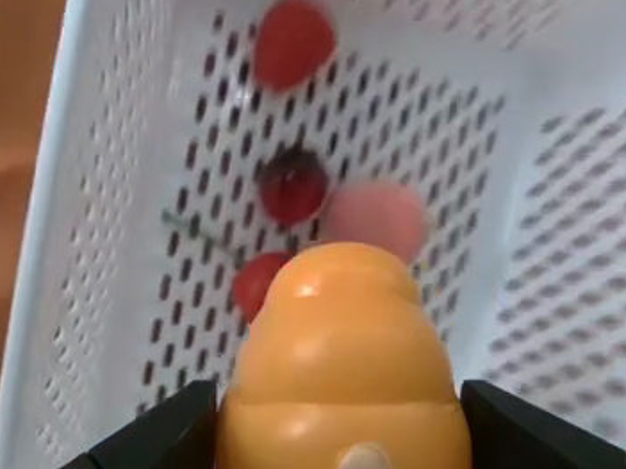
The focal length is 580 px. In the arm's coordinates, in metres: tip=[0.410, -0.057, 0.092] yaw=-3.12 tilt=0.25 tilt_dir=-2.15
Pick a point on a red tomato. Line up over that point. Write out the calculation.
Red tomato: at (254, 277)
Spot straight below the gripper: (349, 410)
Gap right in the image ≈ -0.013 m
Gap up in the image ≈ 0.018 m
Image right, in the arm's axes = (cos(yaw), sin(yaw)) = (cos(-3.12), sin(-3.12)) = (-1.000, -0.022)
Image up, in the arm's axes = (-sin(yaw), cos(yaw)) = (0.022, -1.000)
Move = gap right * image right + gap up * image up = -0.013 * (-1.000, -0.022) + 0.018 * (0.022, -1.000) = (0.013, -0.018) m
New position = tip + move = (0.410, -0.057) + (0.013, -0.018) = (0.423, -0.075) m
Length of the move = sqrt(0.013^2 + (-0.018)^2) = 0.022 m
Already lined up (within 0.02 m)? 0.022 >= 0.02, so no
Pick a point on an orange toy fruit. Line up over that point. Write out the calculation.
Orange toy fruit: at (341, 430)
Spot straight below the gripper: (349, 410)
Gap right in the image ≈ -0.007 m
Gap up in the image ≈ 0.004 m
Image right, in the arm's axes = (cos(yaw), sin(yaw)) = (cos(-3.12), sin(-3.12)) = (-1.000, -0.022)
Image up, in the arm's axes = (-sin(yaw), cos(yaw)) = (0.022, -1.000)
Move = gap right * image right + gap up * image up = -0.007 * (-1.000, -0.022) + 0.004 * (0.022, -1.000) = (0.007, -0.004) m
New position = tip + move = (0.410, -0.057) + (0.007, -0.004) = (0.417, -0.061) m
Length of the move = sqrt(0.007^2 + (-0.004)^2) = 0.008 m
Already lined up (within 0.02 m)? 0.008 < 0.02, so yes
